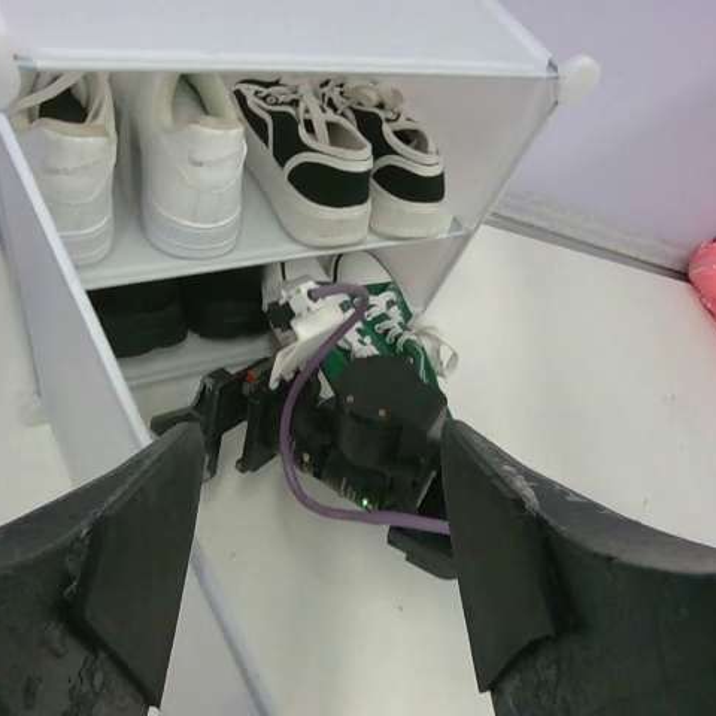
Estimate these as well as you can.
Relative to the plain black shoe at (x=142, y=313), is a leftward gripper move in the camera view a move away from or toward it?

toward

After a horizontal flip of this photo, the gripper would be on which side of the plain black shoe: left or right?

left

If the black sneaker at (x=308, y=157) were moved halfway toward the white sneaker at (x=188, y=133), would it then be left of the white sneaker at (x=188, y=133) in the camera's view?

no

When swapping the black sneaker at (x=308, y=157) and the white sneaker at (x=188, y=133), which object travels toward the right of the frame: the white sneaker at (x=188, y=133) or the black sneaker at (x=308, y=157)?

the white sneaker

